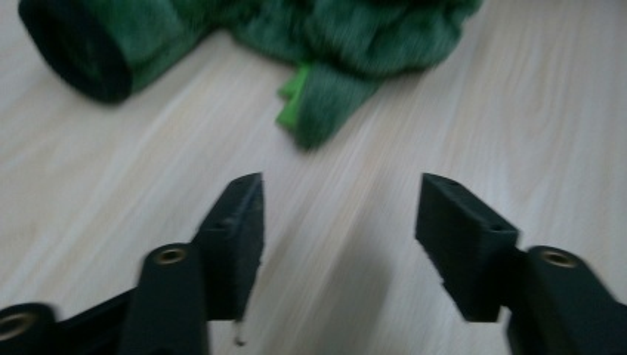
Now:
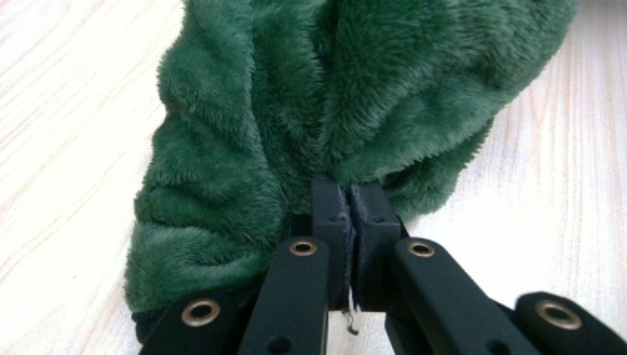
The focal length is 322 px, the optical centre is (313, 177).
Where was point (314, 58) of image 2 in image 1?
out of view
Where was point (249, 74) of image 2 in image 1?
out of view
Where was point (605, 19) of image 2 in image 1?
out of view
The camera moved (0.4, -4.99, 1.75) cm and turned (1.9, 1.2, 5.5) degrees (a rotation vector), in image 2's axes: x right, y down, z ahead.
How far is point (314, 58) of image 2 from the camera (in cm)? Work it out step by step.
In image 1: out of view, so can't triangulate
Estimated depth ≈ 8.7 cm
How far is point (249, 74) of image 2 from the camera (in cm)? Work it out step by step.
In image 1: out of view, so can't triangulate
Estimated depth ≈ 8.9 cm
